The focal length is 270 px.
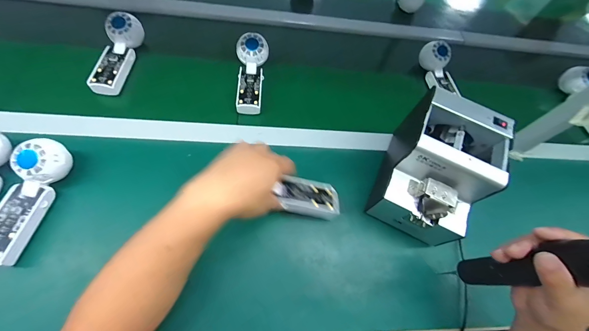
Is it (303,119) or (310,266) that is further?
(303,119)

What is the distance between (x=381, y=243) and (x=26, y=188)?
53.2 centimetres

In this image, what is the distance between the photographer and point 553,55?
2.686 feet

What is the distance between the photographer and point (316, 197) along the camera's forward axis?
1.375 ft

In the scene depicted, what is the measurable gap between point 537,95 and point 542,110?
2.62 inches

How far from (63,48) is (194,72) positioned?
248 millimetres

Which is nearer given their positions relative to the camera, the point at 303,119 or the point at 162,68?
the point at 162,68

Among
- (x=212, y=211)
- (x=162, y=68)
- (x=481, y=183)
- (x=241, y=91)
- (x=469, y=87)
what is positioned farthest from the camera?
(x=469, y=87)

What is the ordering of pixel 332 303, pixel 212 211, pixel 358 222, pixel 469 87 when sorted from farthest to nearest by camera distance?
pixel 469 87
pixel 358 222
pixel 332 303
pixel 212 211

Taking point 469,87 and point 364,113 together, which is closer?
point 364,113

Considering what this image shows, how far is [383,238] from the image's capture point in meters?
0.442

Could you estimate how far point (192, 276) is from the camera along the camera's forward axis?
39.9cm

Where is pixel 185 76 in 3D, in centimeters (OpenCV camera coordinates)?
(-23.4, -19.1, 58.3)

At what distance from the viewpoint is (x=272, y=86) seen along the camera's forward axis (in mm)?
674

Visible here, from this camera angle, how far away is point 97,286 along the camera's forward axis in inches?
10.53

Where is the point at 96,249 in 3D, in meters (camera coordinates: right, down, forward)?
(-0.285, 0.121, 0.390)

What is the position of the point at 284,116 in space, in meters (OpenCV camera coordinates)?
(-0.026, -0.125, 0.687)

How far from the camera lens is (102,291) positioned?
0.265 metres

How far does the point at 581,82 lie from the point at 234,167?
841 mm

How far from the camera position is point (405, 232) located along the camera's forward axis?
0.445 metres

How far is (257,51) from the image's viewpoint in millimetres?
534

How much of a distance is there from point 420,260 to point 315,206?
0.649ft

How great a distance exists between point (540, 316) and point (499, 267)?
0.187ft
